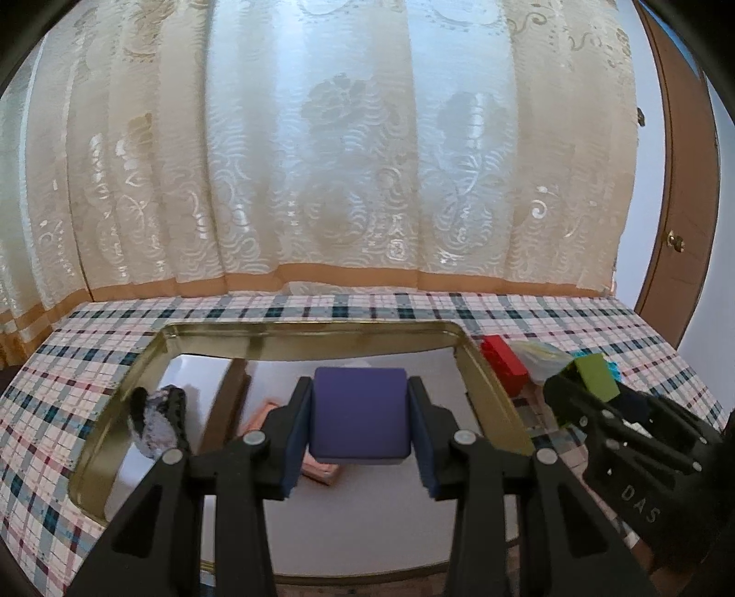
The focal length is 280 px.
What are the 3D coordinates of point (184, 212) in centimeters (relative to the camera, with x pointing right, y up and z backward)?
(-23.7, 13.8, -31.0)

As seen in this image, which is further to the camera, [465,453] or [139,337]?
[139,337]

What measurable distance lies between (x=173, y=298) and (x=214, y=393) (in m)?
0.249

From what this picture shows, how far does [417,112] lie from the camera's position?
0.283 meters

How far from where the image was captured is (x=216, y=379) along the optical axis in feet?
0.746

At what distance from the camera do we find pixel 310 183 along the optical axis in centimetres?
33.6

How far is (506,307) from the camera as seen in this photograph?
1.272 feet

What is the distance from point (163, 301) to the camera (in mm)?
364

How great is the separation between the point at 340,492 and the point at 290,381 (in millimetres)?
112

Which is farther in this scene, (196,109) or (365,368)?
(196,109)

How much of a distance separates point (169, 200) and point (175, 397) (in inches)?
10.84

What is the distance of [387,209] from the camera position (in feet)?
1.123

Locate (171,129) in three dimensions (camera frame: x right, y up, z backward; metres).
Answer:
(-0.240, 0.236, -0.240)

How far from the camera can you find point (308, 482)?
0.158 meters

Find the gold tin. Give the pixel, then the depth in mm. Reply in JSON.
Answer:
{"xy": [294, 337], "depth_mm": 251}

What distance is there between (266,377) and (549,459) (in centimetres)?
22.8

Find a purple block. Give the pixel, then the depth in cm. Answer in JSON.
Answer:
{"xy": [359, 415], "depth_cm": 10.2}

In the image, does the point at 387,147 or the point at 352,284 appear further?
the point at 352,284

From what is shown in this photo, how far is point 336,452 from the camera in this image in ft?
0.308
